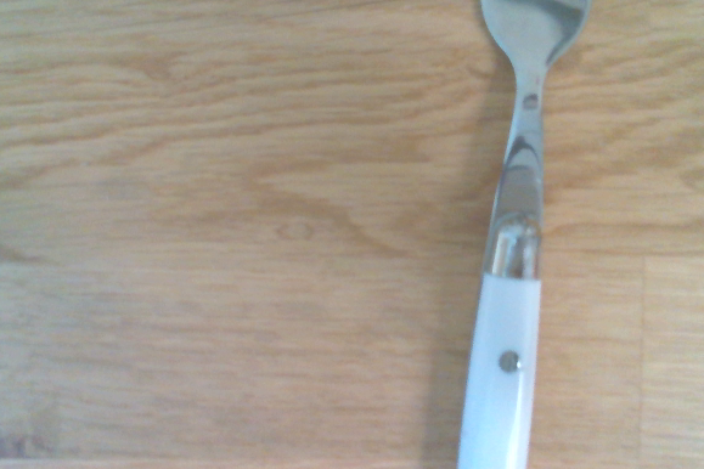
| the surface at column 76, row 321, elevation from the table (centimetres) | 0.0 |
